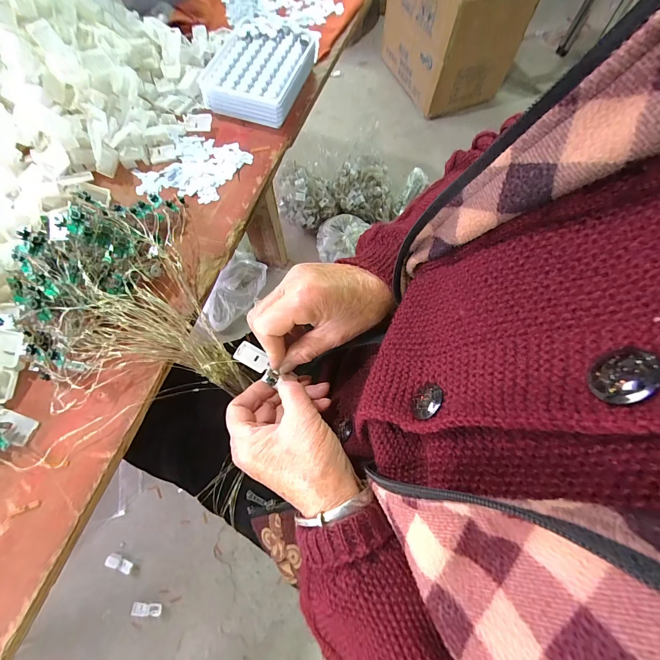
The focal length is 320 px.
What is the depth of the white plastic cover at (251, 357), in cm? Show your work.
Edges: (236, 349), (269, 367)
Actual span ≈ 3.2 cm
Span in the image = sqrt((269 - 236)^2 + (367 - 349)^2) = 38 px
Distance from the camera = focal length * actual span / span in the image = 320 * 3.2 / 38 = 26.9 cm
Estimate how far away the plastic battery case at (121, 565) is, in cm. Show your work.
Edges: (106, 558), (133, 568)
Actual span ≈ 6.0 cm
Span in the image = sqrt((133 - 106)^2 + (568 - 558)^2) = 29 px
Distance from the camera = focal length * actual span / span in the image = 320 * 6.0 / 29 = 66.2 cm
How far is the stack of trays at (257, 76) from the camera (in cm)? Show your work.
Edges: (284, 27), (235, 118)
Actual span ≈ 12.1 cm
Span in the image = sqrt((284 - 235)^2 + (118 - 27)^2) = 103 px
Distance from the camera = focal length * actual span / span in the image = 320 * 12.1 / 103 = 37.6 cm
